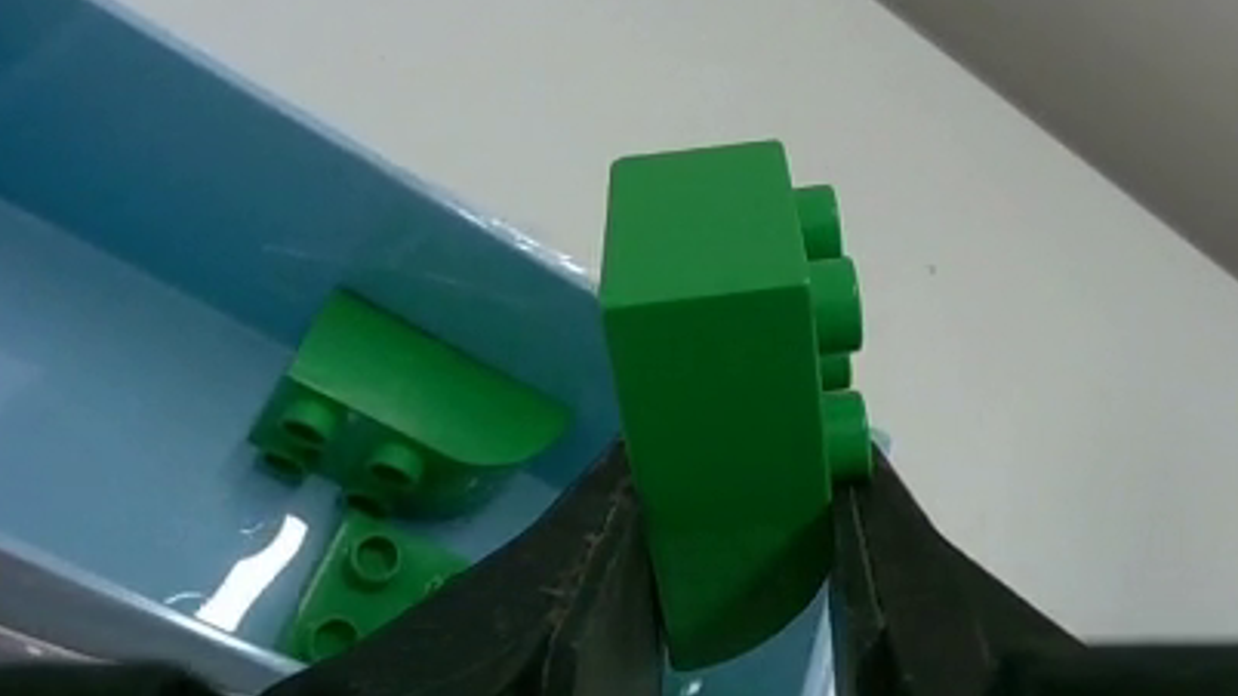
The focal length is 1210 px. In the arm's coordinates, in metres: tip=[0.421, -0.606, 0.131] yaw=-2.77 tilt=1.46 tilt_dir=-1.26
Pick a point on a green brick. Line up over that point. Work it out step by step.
Green brick: pixel (709, 334)
Going straight down, the gripper lands at: (748, 465)
Error right in the image ≈ -0.022 m
Error up in the image ≈ -0.007 m, after correcting for the viewing angle (in raw pixels, the point is above the landing spot)
Image right, in the arm's axes = (cos(yaw), sin(yaw)) = (cos(-2.77), sin(-2.77)) = (-0.932, -0.363)
Image up, in the arm's axes = (-sin(yaw), cos(yaw)) = (0.363, -0.932)
Move = error right × image right + error up × image up = -0.022 × (-0.932, -0.363) + (-0.007) × (0.363, -0.932) = (0.018, 0.015) m
Target = tip + move = (0.421, -0.606) + (0.018, 0.015) = (0.439, -0.591) m
Length of the move = √(0.018² + 0.015²) = 0.023 m
Already lined up (within 0.02 m)? 0.023 ≥ 0.02, so no
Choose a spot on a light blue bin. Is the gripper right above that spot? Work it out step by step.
Light blue bin: pixel (23, 10)
Going straight down, the gripper lands at: (748, 465)
Error right in the image ≈ -0.100 m
Error up in the image ≈ 0.067 m
Image right, in the arm's axes = (cos(yaw), sin(yaw)) = (cos(-2.77), sin(-2.77)) = (-0.932, -0.363)
Image up, in the arm's axes = (-sin(yaw), cos(yaw)) = (0.363, -0.932)
Move = error right × image right + error up × image up = -0.100 × (-0.932, -0.363) + 0.067 × (0.363, -0.932) = (0.118, -0.026) m
Target = tip + move = (0.421, -0.606) + (0.118, -0.026) = (0.539, -0.632) m
Length of the move = √(0.118² + (-0.026)²) = 0.121 m
Lined up (within 0.02 m)? 0.121 ≥ 0.02, so no
